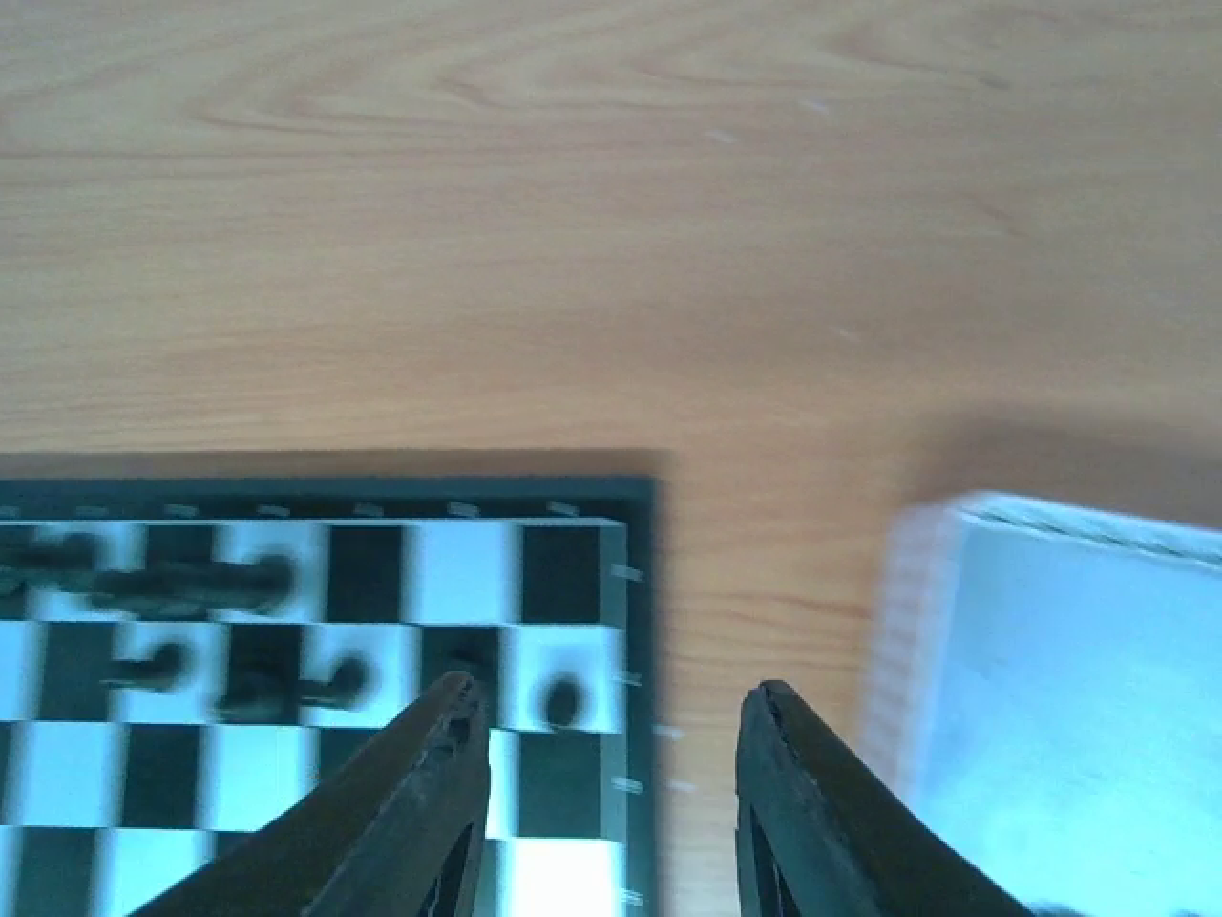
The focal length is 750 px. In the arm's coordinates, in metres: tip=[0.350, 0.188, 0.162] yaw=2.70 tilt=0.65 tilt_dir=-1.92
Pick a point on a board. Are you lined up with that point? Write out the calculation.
Board: pixel (510, 581)
Going straight down, the gripper lands at: (654, 631)
Gap right in the image: about -0.044 m
Gap up in the image: about 0.016 m
Image right, in the arm's axes = (cos(yaw), sin(yaw)) = (cos(2.70), sin(2.70)) = (-0.904, 0.427)
Image up, in the arm's axes = (-sin(yaw), cos(yaw)) = (-0.427, -0.904)
Move = gap right * image right + gap up * image up = -0.044 * (-0.904, 0.427) + 0.016 * (-0.427, -0.904) = (0.033, -0.033) m
New position = tip + move = (0.350, 0.188) + (0.033, -0.033) = (0.383, 0.155) m
Length of the move = sqrt(0.033^2 + (-0.033)^2) = 0.047 m
Lined up (within 0.02 m)? 0.047 >= 0.02, so no
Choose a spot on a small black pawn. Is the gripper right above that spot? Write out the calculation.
Small black pawn: pixel (155, 673)
Going straight down, the gripper lands at: (654, 631)
Gap right in the image: about -0.156 m
Gap up in the image: about -0.013 m
Image right, in the arm's axes = (cos(yaw), sin(yaw)) = (cos(2.70), sin(2.70)) = (-0.904, 0.427)
Image up, in the arm's axes = (-sin(yaw), cos(yaw)) = (-0.427, -0.904)
Move = gap right * image right + gap up * image up = -0.156 * (-0.904, 0.427) + (-0.013) * (-0.427, -0.904) = (0.147, -0.055) m
New position = tip + move = (0.350, 0.188) + (0.147, -0.055) = (0.497, 0.133) m
Length of the move = sqrt(0.147^2 + (-0.055)^2) = 0.157 m
Lined up (within 0.02 m)? 0.157 >= 0.02, so no
